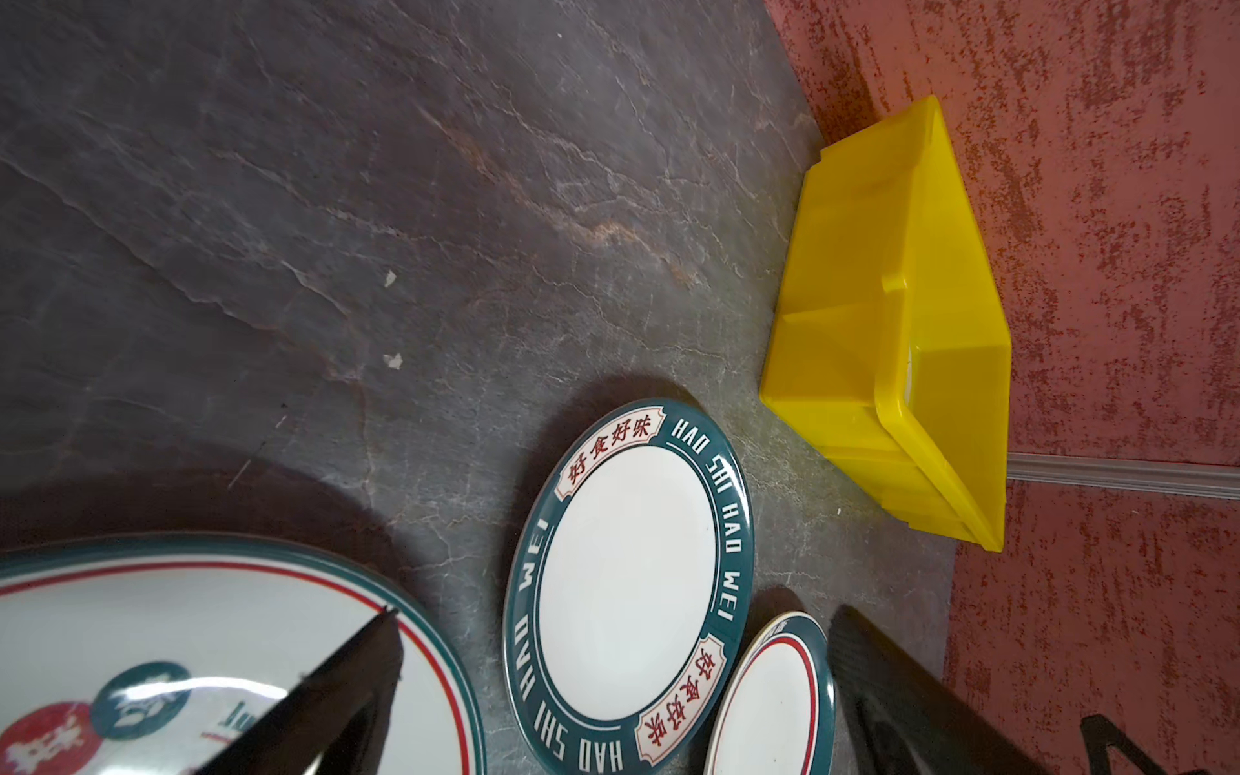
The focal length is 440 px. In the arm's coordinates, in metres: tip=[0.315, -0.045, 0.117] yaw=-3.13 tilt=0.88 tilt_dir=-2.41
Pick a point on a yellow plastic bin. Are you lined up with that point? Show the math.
Yellow plastic bin: pixel (888, 356)
Where the gripper would land, going straight down: (436, 533)
Gap right in the image ≈ 0.229 m
Gap up in the image ≈ 0.076 m
Image right, in the arm's axes = (cos(yaw), sin(yaw)) = (cos(-3.13), sin(-3.13)) = (-1.000, -0.012)
Image up, in the arm's axes = (-sin(yaw), cos(yaw)) = (0.012, -1.000)
Move = gap right * image right + gap up * image up = 0.229 * (-1.000, -0.012) + 0.076 * (0.012, -1.000) = (-0.228, -0.079) m
Target = tip + move = (0.315, -0.045) + (-0.228, -0.079) = (0.087, -0.124) m
Length of the move = sqrt((-0.228)^2 + (-0.079)^2) = 0.241 m
Lined up (within 0.02 m)? 0.241 >= 0.02, so no
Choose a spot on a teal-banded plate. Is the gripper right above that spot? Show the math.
Teal-banded plate: pixel (630, 582)
Where the gripper would land, going straight down: (436, 533)
Gap right in the image ≈ 0.104 m
Gap up in the image ≈ -0.041 m
Image right, in the arm's axes = (cos(yaw), sin(yaw)) = (cos(-3.13), sin(-3.13)) = (-1.000, -0.012)
Image up, in the arm's axes = (-sin(yaw), cos(yaw)) = (0.012, -1.000)
Move = gap right * image right + gap up * image up = 0.104 * (-1.000, -0.012) + (-0.041) * (0.012, -1.000) = (-0.104, 0.040) m
Target = tip + move = (0.315, -0.045) + (-0.104, 0.040) = (0.211, -0.005) m
Length of the move = sqrt((-0.104)^2 + 0.040^2) = 0.111 m
Lined up (within 0.02 m)? 0.111 >= 0.02, so no
